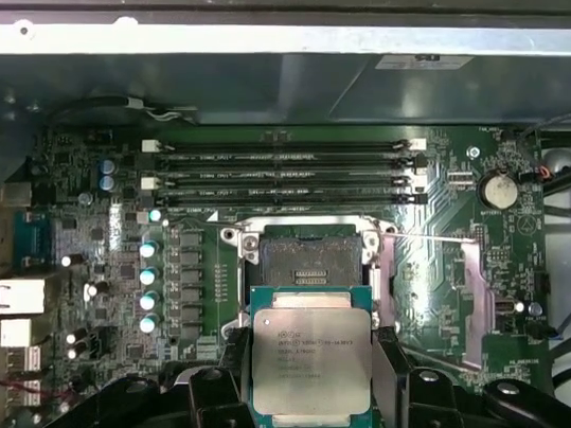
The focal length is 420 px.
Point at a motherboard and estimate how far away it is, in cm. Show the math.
Pixel: (153, 229)
Edges: (14, 273), (543, 263)
Apparent size = √((543 − 14)² + (273 − 263)²) = 529 px
True size ≈ 30.4 cm
Distance from the camera = focal length × true size ÷ apparent size = 420 × 30.4 ÷ 529 = 24.1 cm
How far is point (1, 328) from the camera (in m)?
0.208
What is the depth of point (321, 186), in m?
0.246
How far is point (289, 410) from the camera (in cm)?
15.1
